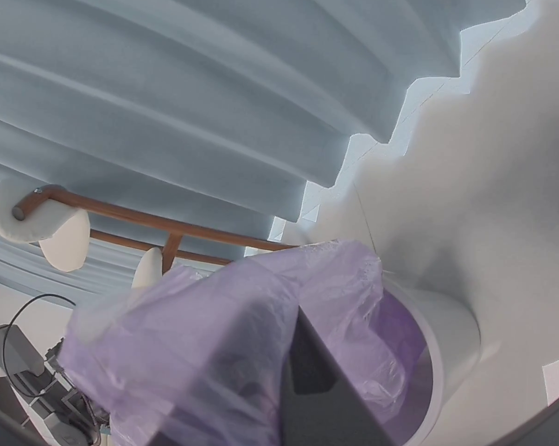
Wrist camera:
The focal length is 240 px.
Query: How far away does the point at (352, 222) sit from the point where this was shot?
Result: Approximately 24.0 inches
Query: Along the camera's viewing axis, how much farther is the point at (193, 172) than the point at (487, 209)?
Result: Approximately 9.9 inches
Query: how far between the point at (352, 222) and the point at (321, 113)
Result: Approximately 11.2 inches
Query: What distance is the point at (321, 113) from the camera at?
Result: Approximately 20.7 inches
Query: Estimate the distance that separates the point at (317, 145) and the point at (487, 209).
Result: Approximately 15.9 inches
